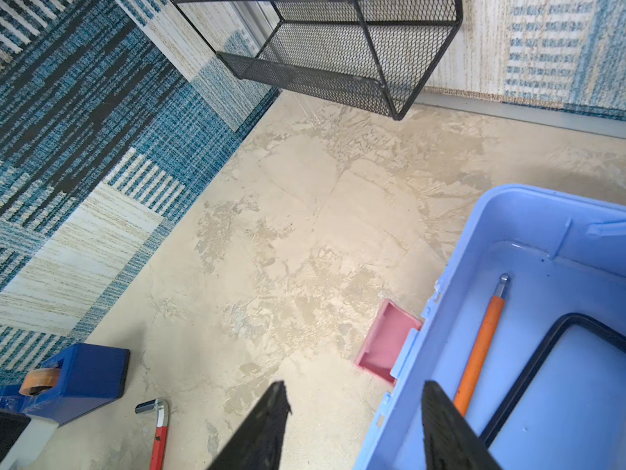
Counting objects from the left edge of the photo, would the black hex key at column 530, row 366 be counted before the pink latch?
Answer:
no
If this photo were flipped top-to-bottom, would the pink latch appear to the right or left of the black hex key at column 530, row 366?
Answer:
left
